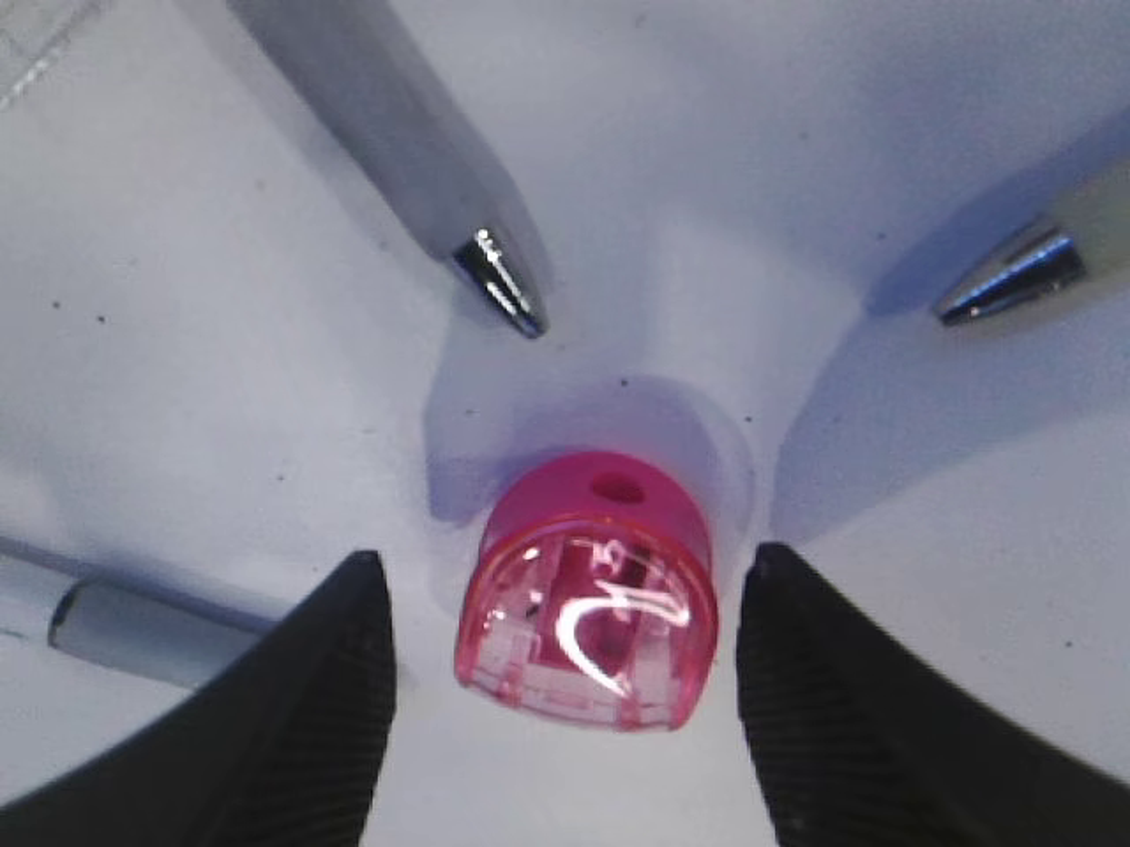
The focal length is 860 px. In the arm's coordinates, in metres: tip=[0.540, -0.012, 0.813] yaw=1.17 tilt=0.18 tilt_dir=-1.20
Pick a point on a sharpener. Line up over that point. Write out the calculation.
Sharpener: at (592, 609)
Going straight down, the gripper lands at: (559, 570)
Offset right in the picture ≈ 0.005 m
Offset up in the picture ≈ -0.004 m
Picture right, in the arm's axes = (cos(yaw), sin(yaw)) = (cos(1.17), sin(1.17)) = (0.390, 0.921)
Picture up, in the arm's axes = (-sin(yaw), cos(yaw)) = (-0.921, 0.390)
Move = offset right × picture right + offset up × picture up = 0.005 × (0.390, 0.921) + (-0.004) × (-0.921, 0.390) = (0.006, 0.003) m
Goal = tip + move = (0.540, -0.012) + (0.006, 0.003) = (0.546, -0.009) m
Distance to move = √(0.006² + 0.003²) = 0.007 m
Already lined up (within 0.02 m)? 0.007 < 0.02, so yes
